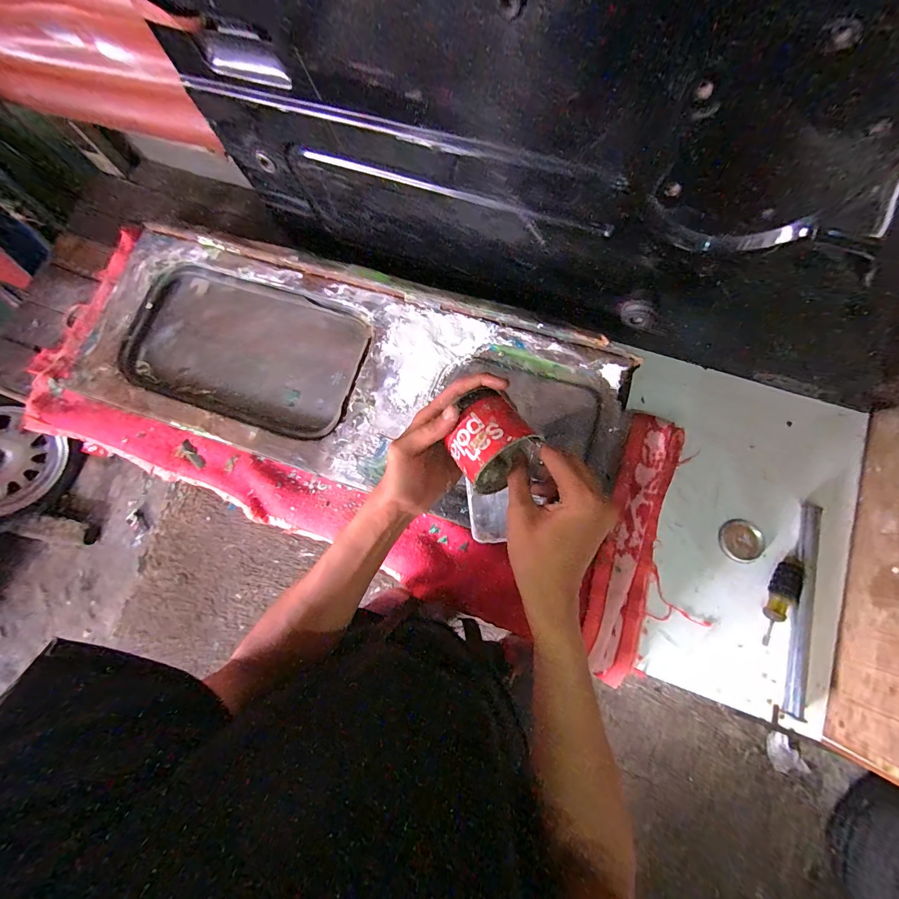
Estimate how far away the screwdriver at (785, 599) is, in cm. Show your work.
Edges: (792, 553), (767, 645)
Real size parallel to the image plane ≈ 15.7 cm
Apparent size = √((792 - 767)² + (645 - 553)²) = 95 px
Focal length ≈ 380 px
Distance = focal length × real size / apparent size = 380 × 15.7 / 95 = 62.8 cm
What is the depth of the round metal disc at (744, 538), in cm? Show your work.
Edges: (717, 540), (765, 540)
Real size parallel to the image plane ≈ 8.2 cm
Apparent size = 765 - 717 = 48 px
Distance = focal length × real size / apparent size = 380 × 8.2 / 48 = 64.9 cm
